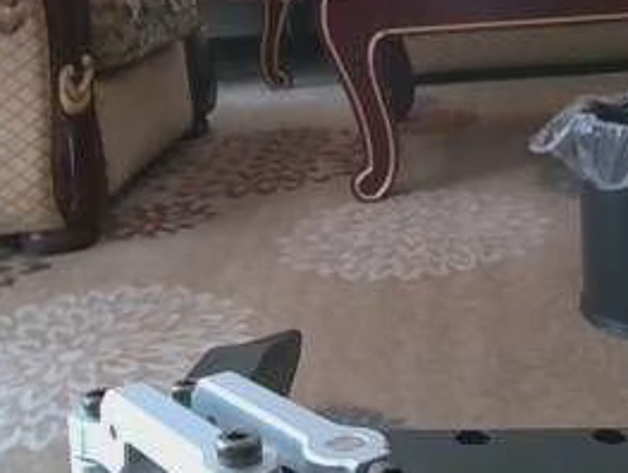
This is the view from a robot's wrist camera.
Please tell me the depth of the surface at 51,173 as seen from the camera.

1.59 metres

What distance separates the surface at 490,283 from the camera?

1.32 metres

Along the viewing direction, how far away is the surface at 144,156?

2.00 metres

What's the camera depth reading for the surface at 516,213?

1.59 metres

